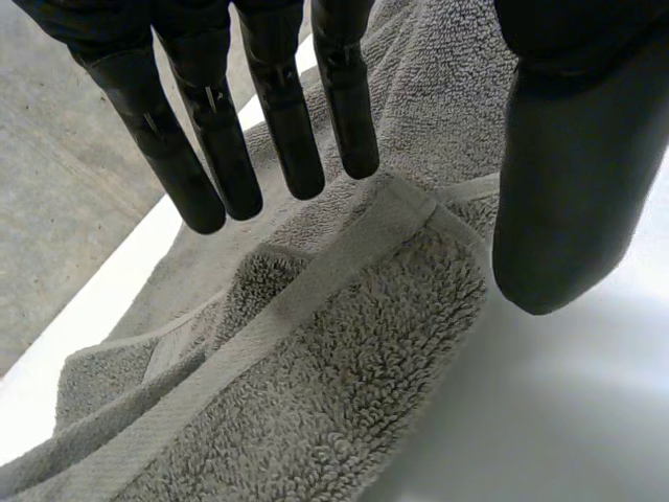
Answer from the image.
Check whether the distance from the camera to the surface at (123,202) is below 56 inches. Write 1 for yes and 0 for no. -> 1
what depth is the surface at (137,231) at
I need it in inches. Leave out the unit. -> 24.2
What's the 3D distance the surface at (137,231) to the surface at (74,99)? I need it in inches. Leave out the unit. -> 7.9
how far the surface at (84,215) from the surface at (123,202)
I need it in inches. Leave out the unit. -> 2.3
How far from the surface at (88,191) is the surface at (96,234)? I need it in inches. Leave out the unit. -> 2.5
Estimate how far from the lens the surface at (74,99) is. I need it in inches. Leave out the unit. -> 22.5
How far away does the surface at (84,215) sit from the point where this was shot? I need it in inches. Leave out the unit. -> 23.2
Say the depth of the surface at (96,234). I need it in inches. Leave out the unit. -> 23.6
